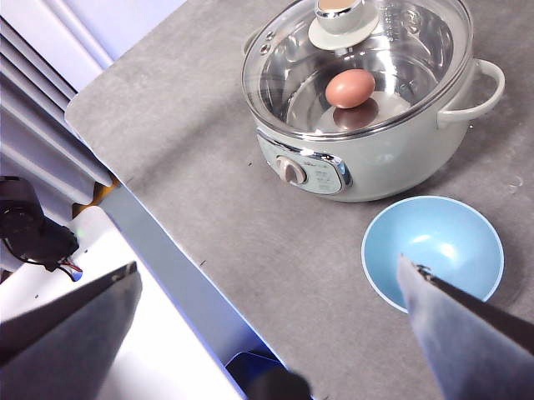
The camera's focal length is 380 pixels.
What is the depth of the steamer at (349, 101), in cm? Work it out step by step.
Real span ~ 23.8 cm
Edge pixels: (246, 101), (498, 101)
Span in the image = 498 - 246 = 252 px
Depth = focal length * real span / span in the image = 380 * 23.8 / 252 = 35.9 cm
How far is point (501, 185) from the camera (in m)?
0.41
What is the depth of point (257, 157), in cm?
54.7
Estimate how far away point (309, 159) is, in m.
0.37
